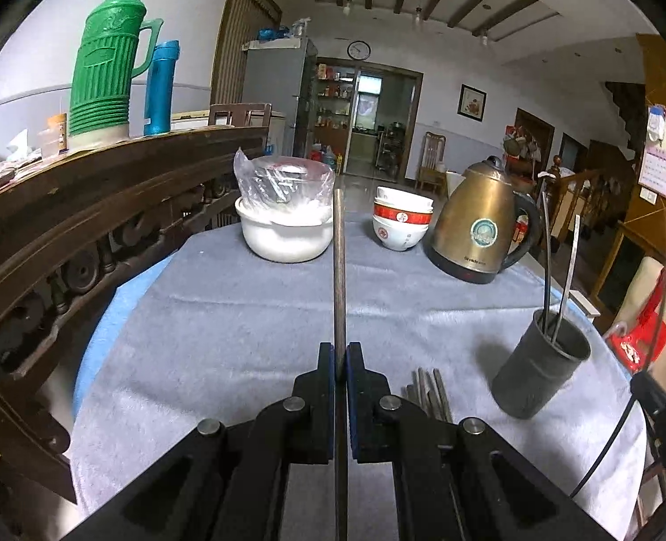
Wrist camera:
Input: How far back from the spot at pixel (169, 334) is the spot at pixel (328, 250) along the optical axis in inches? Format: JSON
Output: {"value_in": 9.2}
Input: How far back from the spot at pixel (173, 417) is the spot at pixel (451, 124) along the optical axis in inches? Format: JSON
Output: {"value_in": 143.1}
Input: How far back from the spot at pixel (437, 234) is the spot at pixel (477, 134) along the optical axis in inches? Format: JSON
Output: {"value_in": 130.7}
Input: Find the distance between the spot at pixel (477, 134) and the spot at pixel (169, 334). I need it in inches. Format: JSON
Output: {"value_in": 200.0}
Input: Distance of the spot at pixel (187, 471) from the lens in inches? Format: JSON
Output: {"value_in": 1.9}
